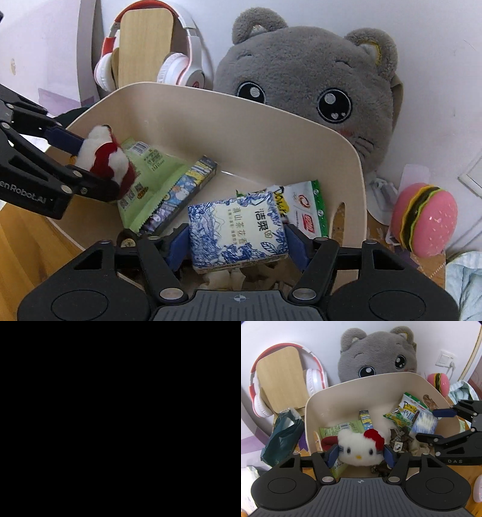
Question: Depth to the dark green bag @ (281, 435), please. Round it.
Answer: 22 centimeters

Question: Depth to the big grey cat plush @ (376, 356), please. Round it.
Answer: 25 centimeters

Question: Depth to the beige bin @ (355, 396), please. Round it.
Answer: 26 centimeters

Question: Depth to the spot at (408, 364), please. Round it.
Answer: 29 centimeters

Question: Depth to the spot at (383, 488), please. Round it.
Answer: 5 centimeters

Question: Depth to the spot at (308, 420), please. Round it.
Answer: 18 centimeters

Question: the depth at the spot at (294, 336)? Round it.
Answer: 18 centimeters

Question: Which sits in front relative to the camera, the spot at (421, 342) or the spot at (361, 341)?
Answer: The spot at (361, 341)

